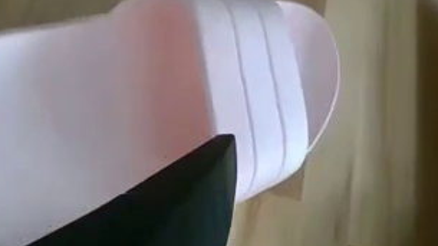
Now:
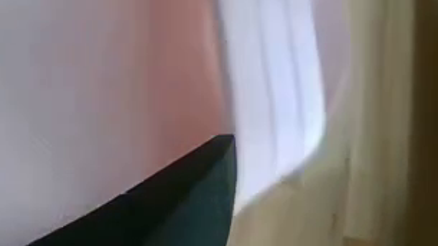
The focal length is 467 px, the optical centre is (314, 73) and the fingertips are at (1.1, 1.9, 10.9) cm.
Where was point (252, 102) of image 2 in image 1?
[233, 120]
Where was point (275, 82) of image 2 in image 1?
[256, 104]
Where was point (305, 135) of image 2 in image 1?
[287, 146]
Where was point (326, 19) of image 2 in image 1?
[312, 52]
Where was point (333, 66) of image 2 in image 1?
[320, 92]
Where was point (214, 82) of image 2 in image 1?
[204, 109]
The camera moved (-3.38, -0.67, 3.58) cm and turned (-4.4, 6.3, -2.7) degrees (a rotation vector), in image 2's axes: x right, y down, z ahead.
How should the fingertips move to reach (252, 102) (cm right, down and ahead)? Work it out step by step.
Match in image 1: (233, 120)
Lens distortion: small
Without the rotation = (233, 120) rotated by (4.4, -6.3, 2.7) degrees = (178, 80)
Parallax in x = 178 - 252 = -74 px
Pixels from centre = 178 - 314 = -136 px
Depth = (focal length · move right - pixels from centre · move ahead) / parallax = (467 · (-3.38) - (-136) · 3.58) / (-74) = (-1578.46 - (-486.88)) / (-74) = -1091.58 / (-74) = 14.8 cm
Right of the camera = (x - centre x) · depth / focal length = (252 - 314) · 14.8 / 467 = -2.0 cm
Down from the camera = (y - centre y) · depth / focal length = (102 - 73) · 14.8 / 467 = 0.9 cm
From the fingertips = (right, down, depth) - fingertips = (-2.0, 0.9, 14.8) - (1.1, 1.9, 10.9) = (-3.1, -1.0, 3.9) cm
Between the fingers? no
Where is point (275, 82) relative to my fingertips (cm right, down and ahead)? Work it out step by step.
Match in image 1: (256, 104)
Lens distortion: small
Without the rotation = (256, 104) rotated by (4.4, -6.3, 2.7) degrees = (202, 64)
Parallax in x = 202 - 275 = -73 px
Pixels from centre = 202 - 314 = -112 px
Depth = (focal length · move right - pixels from centre · move ahead) / parallax = (467 · (-3.38) - (-112) · 3.58) / (-73) = (-1578.46 - (-400.96)) / (-73) = -1177.5 / (-73) = 16.1 cm
Right of the camera = (x - centre x) · depth / focal length = (275 - 314) · 16.1 / 467 = -1.3 cm
Down from the camera = (y - centre y) · depth / focal length = (82 - 73) · 16.1 / 467 = 0.3 cm
From the fingertips = (right, down, depth) - fingertips = (-1.3, 0.3, 16.1) - (1.1, 1.9, 10.9) = (-2.4, -1.6, 5.2) cm
Between the fingers? no
